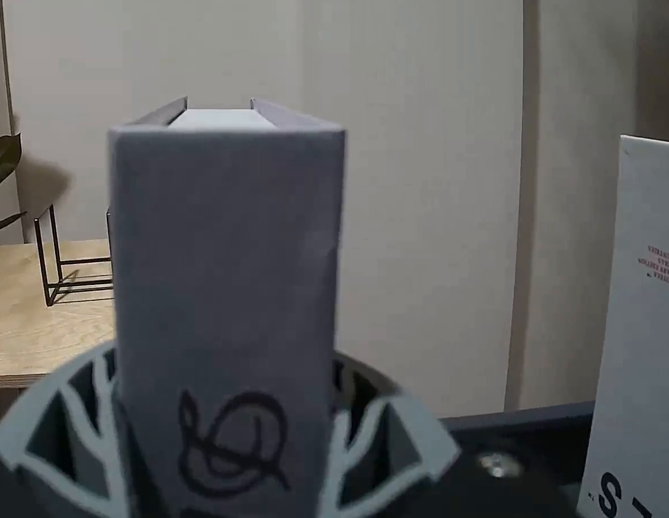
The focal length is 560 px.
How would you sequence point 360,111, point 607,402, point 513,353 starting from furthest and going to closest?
point 513,353
point 360,111
point 607,402

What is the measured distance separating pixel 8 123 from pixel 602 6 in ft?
5.457

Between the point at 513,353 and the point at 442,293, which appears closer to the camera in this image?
the point at 442,293

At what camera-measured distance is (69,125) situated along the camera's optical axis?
1340 millimetres

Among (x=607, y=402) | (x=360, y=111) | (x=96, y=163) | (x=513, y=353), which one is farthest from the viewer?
(x=513, y=353)

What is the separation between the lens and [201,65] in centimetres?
136.0

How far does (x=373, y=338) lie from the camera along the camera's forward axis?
1.460 meters

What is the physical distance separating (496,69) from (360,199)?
1.460ft

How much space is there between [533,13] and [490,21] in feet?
0.978

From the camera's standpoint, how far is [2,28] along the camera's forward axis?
1.225 m

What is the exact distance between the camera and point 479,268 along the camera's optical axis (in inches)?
57.35

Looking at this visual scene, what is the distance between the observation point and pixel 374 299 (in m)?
1.430

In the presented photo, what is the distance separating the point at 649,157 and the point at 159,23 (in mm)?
1353

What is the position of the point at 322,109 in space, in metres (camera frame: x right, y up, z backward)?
(-0.017, 0.342, -1.274)

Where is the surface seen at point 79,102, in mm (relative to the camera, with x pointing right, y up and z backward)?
(-658, 404, -1328)

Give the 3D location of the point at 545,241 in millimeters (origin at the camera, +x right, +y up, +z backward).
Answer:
(616, 46, -1695)

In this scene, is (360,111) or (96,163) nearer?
(360,111)

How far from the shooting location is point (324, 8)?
3.963 ft

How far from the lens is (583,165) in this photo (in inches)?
64.95

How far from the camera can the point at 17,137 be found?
1.077 m

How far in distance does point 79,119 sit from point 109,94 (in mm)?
106

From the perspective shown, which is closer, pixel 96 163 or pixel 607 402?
pixel 607 402

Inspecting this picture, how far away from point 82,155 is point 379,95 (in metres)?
0.786
